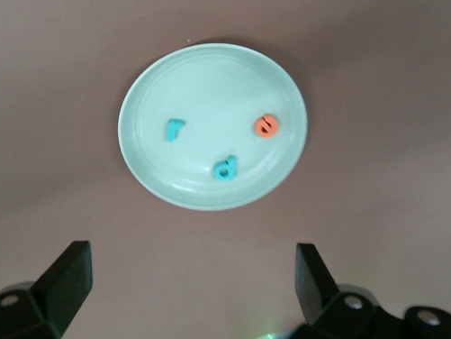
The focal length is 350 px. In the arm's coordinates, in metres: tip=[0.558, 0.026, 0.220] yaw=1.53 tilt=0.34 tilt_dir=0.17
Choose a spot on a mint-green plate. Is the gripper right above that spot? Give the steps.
Mint-green plate: pixel (216, 87)
Going straight down, the gripper lands at: (191, 89)
Offset right in the image ≈ 0.027 m
Offset up in the image ≈ 0.001 m
Image right, in the arm's axes = (cos(yaw), sin(yaw)) = (cos(1.53), sin(1.53)) = (0.041, 0.999)
Image up, in the arm's axes = (-sin(yaw), cos(yaw)) = (-0.999, 0.041)
Move = offset right * image right + offset up * image up = 0.027 * (0.041, 0.999) + 0.001 * (-0.999, 0.041) = (0.000, 0.027) m
Target = tip + move = (0.558, 0.026) + (0.000, 0.027) = (0.558, 0.053) m
Distance to move = sqrt(0.000^2 + 0.027^2) = 0.027 m
Lined up (within 0.02 m)? 0.027 >= 0.02, so no
